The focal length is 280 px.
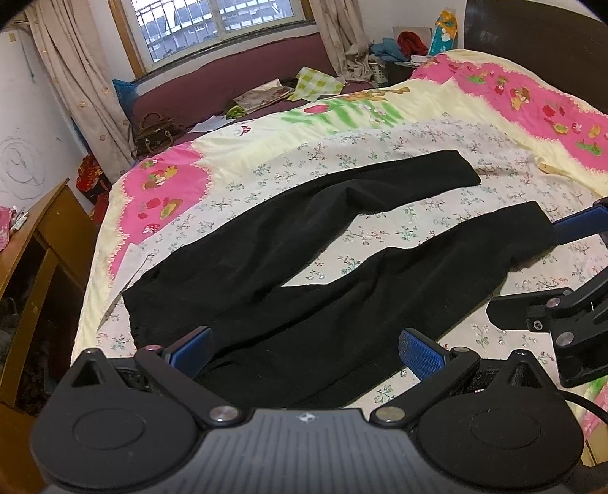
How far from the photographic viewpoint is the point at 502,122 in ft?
2.35

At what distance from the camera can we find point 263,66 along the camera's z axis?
1.68 m

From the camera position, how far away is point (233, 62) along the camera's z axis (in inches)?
63.66

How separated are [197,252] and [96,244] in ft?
1.43

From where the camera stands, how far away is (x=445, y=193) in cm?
53.3

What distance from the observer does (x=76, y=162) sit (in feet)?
5.10

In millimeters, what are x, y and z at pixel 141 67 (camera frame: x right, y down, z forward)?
(-1252, -1448, 1475)

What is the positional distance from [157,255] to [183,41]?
2066 mm

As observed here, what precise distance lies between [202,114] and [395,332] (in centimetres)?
195.8

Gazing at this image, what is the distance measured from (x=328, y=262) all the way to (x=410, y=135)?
44.8 centimetres

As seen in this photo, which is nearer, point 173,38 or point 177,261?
point 177,261

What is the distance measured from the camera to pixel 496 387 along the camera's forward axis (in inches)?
2.39

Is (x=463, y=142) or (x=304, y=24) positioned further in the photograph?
(x=304, y=24)

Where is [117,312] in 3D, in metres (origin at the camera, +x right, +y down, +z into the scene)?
(-0.384, 0.107, 0.470)

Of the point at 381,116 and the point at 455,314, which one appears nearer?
the point at 455,314

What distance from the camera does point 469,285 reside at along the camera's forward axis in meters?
0.36

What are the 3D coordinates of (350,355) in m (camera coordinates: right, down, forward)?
(0.051, 0.116, 0.327)

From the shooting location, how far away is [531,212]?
0.42m

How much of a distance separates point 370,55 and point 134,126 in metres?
1.85

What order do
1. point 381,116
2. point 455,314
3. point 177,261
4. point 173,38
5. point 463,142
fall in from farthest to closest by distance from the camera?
point 173,38, point 381,116, point 463,142, point 177,261, point 455,314

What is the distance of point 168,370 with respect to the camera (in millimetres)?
76

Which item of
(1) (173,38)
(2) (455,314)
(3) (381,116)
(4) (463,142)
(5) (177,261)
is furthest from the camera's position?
(1) (173,38)

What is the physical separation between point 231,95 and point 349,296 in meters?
1.90
